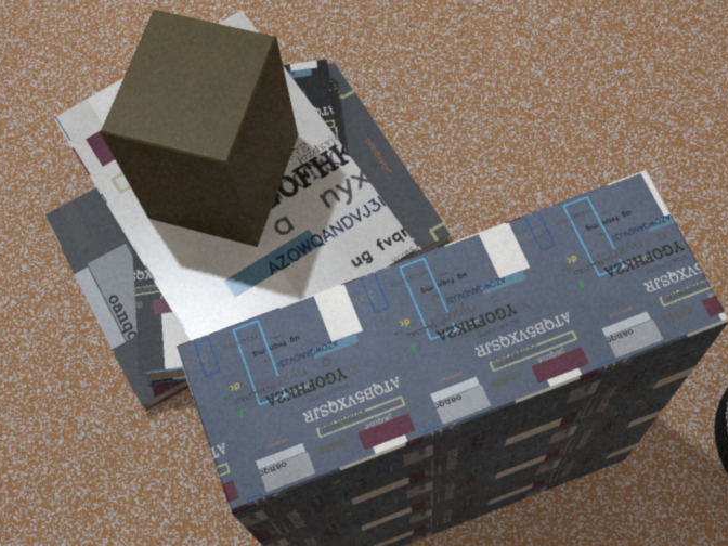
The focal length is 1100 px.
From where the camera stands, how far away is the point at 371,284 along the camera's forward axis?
0.39m

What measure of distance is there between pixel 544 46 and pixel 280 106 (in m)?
0.21

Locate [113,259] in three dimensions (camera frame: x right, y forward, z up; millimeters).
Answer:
(-142, 617, 8)

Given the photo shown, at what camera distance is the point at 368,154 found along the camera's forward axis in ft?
2.08

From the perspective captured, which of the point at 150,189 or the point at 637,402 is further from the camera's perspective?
the point at 150,189

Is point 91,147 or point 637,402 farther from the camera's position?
point 91,147

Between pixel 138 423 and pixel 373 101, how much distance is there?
235mm

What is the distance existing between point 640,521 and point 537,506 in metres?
0.05

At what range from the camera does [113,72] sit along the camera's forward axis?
0.68 m

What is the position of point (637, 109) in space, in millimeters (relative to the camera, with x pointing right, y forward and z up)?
(160, 648, 95)

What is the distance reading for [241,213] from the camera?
20.38 inches

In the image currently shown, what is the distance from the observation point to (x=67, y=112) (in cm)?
59.0

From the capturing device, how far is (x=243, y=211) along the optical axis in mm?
514

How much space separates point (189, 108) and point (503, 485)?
22.2cm

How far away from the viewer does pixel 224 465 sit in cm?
36.4

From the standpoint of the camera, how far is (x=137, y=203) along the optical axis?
1.859 feet

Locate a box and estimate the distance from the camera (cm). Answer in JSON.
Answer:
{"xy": [204, 126], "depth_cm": 47.6}
